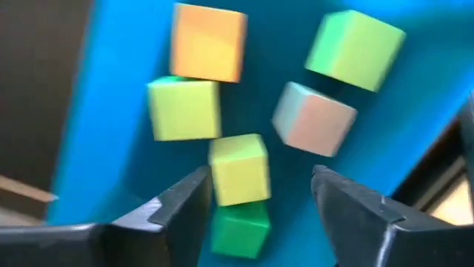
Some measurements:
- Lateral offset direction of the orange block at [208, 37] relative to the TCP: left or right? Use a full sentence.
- Relative to the gripper, the orange block at [208, 37] is on the left.
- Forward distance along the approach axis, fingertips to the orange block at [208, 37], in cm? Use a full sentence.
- Looking down the gripper's axis, the fingertips are behind the orange block at [208, 37] by 1 centimeter.
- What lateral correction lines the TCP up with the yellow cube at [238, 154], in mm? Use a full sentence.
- The lateral shift required before the jaws line up with the yellow cube at [238, 154] is 12 millimeters left.
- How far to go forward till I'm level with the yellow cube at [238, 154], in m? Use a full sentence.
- Projected onto the approach axis, the distance from the fingertips to the yellow cube at [238, 154] comes to 0.01 meters.
